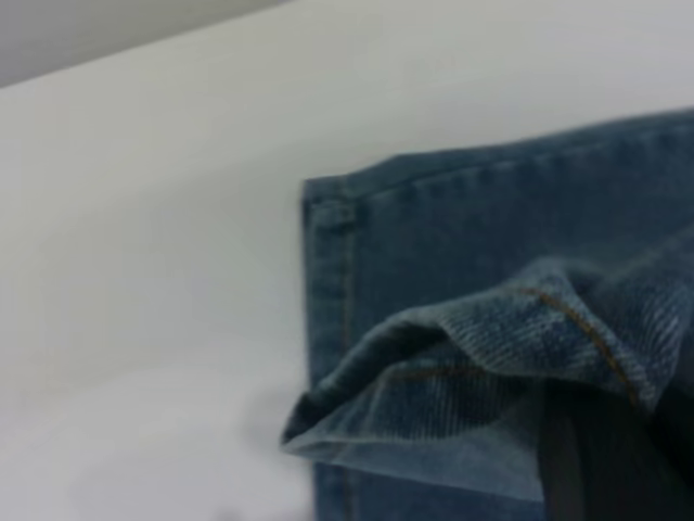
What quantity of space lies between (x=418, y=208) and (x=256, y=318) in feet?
0.291

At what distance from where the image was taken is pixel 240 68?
32.7cm

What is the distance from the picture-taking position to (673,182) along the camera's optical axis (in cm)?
31.0

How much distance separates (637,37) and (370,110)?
139mm

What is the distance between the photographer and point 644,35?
33.6 cm

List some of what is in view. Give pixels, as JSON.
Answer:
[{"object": "leg hem", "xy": [455, 381]}]

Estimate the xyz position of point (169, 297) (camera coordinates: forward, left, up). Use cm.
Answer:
(29.6, 8.2, -1.3)

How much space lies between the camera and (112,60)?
0.327 meters

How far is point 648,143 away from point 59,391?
0.288m

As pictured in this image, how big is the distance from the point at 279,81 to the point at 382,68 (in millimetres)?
51

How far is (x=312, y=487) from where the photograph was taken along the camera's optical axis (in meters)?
0.278

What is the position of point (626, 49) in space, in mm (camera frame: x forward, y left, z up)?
(333, -136, 109)

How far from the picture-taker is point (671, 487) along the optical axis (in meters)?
0.086

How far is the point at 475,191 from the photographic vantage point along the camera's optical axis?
0.308 metres

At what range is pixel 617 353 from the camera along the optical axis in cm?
11.6
